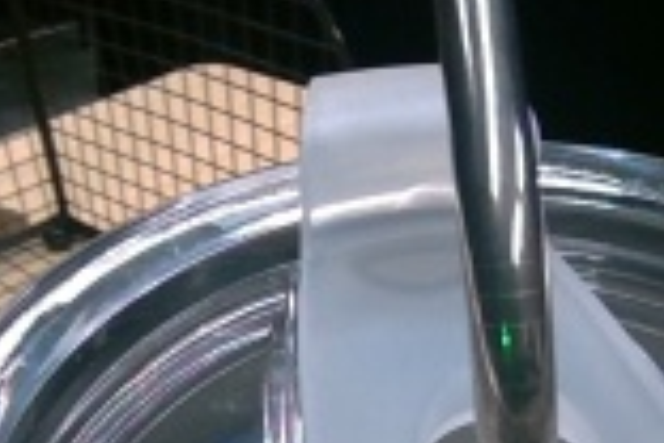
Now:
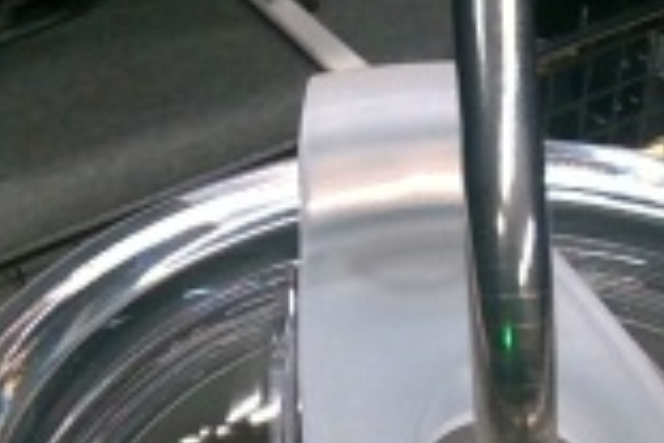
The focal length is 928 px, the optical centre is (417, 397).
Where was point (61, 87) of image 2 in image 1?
out of view
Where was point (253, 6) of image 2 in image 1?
out of view
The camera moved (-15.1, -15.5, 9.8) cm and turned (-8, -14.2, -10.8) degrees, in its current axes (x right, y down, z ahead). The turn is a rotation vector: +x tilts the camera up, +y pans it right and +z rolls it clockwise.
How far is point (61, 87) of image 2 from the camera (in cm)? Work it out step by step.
Same point in image 1: out of view, so can't triangulate
Estimated depth ≈ 180.6 cm
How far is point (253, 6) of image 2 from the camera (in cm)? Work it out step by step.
Same point in image 1: out of view, so can't triangulate
Estimated depth ≈ 201.4 cm
